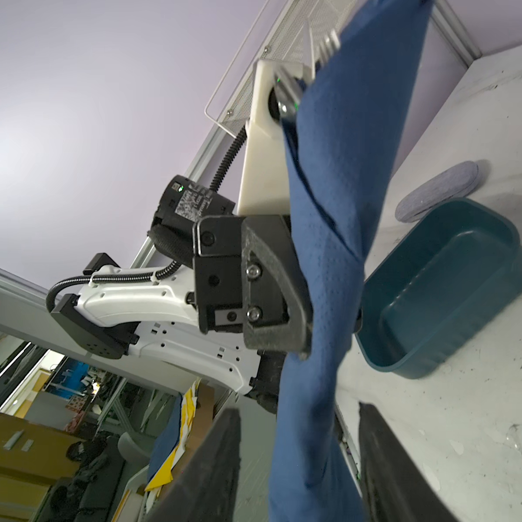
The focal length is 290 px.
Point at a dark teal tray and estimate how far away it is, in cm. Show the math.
Pixel: (457, 269)
Opposite edges: (397, 245), (476, 332)
Span in the image = sqrt((476 - 397)^2 + (332 - 245)^2) = 118 px
Actual span ≈ 16.4 cm
Depth = focal length * actual span / span in the image = 290 * 16.4 / 118 = 40.3 cm
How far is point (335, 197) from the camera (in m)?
0.077
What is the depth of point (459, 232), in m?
0.458
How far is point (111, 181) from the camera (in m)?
0.637
